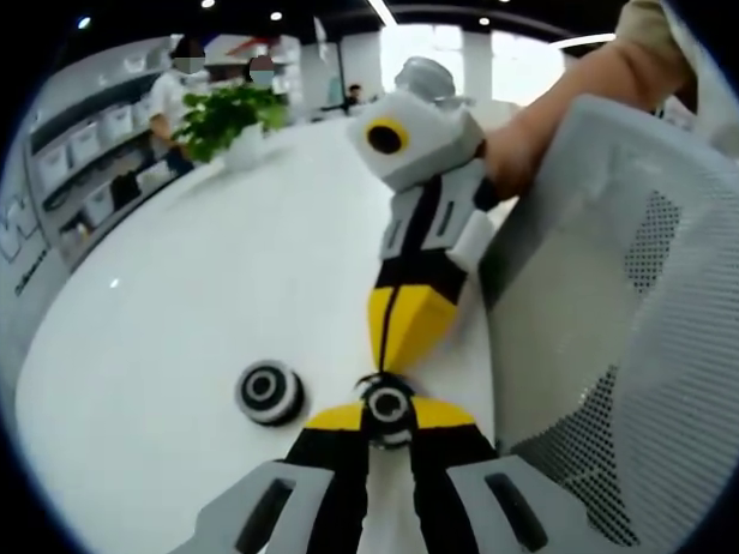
farther of the wheel located at (388, 405) and the spot at (414, 390): The spot at (414, 390).
farther of the spot at (241, 260) and the spot at (244, 384): The spot at (241, 260).
farther of the spot at (371, 272) and the spot at (318, 96): The spot at (318, 96).
farther of the spot at (188, 210) and the spot at (380, 481): The spot at (188, 210).
the wheel located at (388, 405) → the spot at (241, 260) length: 0.235 meters.
the spot at (371, 272) ↔ the spot at (414, 390) distance: 0.116 meters.
